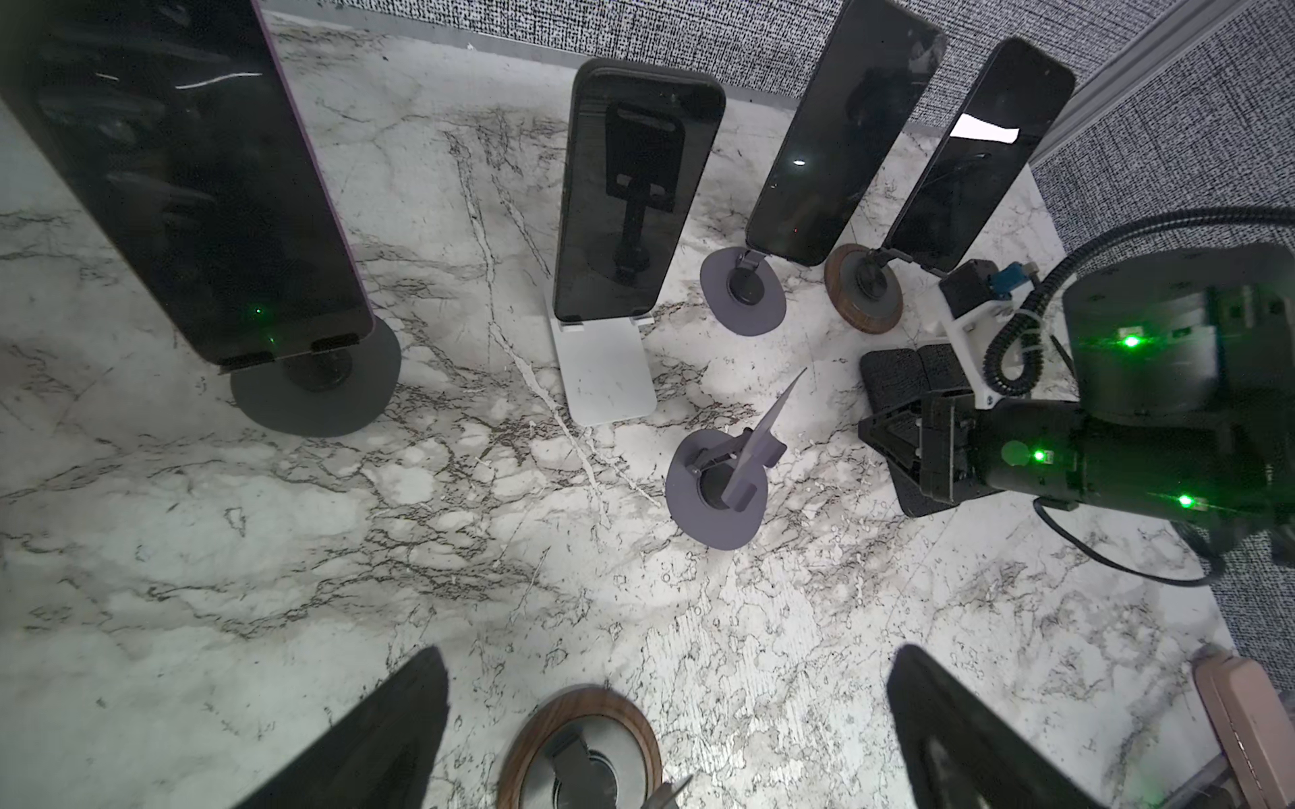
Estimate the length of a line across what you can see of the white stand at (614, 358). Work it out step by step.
Real size ≈ 6.5 cm
Opposite edges: (558, 361), (646, 357)
Size in the image = sqrt((646 - 558)^2 + (361 - 357)^2) = 88 px
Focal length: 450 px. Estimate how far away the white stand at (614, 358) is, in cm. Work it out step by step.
Distance = focal length * real size / size in the image = 450 * 6.5 / 88 = 33.2 cm
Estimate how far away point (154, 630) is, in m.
0.221
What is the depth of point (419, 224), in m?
0.322
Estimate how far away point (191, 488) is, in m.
0.240
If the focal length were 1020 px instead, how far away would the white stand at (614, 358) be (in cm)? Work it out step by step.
Distance = focal length * real size / size in the image = 1020 * 6.5 / 88 = 75.3 cm
